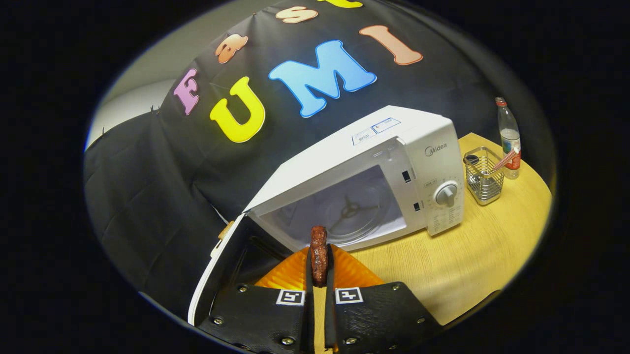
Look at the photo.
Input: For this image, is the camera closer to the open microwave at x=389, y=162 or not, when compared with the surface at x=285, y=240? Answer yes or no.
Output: Yes
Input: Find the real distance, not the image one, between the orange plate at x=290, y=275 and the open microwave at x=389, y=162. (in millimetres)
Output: 179 millimeters
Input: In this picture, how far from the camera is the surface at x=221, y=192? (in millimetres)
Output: 802 millimeters
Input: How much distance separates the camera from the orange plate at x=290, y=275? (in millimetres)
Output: 87 millimeters
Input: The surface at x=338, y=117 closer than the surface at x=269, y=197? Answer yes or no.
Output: No
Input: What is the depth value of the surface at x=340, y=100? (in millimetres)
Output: 522 millimeters
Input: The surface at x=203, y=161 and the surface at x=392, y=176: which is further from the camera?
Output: The surface at x=203, y=161
